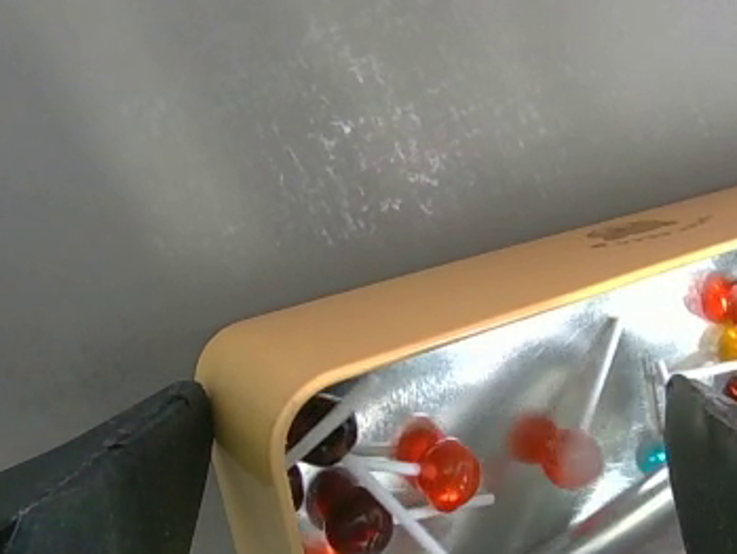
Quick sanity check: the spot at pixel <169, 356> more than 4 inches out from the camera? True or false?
true

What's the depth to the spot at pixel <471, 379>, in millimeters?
176

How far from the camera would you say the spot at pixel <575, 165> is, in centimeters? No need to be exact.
19

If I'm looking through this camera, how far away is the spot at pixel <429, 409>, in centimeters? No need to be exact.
17

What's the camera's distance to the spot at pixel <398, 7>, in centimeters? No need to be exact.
17

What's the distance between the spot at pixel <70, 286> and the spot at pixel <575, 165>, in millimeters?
114

